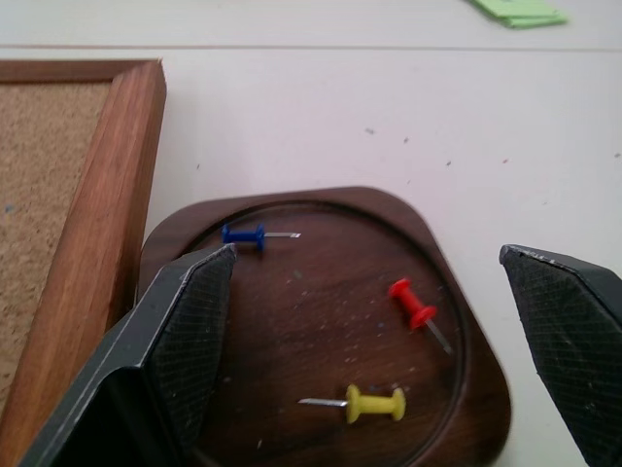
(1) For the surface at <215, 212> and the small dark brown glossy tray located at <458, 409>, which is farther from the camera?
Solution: The surface at <215, 212>
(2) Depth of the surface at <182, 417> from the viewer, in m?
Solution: About 0.068 m
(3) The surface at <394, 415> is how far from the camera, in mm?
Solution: About 98 mm
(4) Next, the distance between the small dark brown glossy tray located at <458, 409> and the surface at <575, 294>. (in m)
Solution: About 0.047 m
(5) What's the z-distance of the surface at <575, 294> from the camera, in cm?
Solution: About 7.1 cm
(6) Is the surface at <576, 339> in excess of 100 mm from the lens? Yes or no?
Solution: No
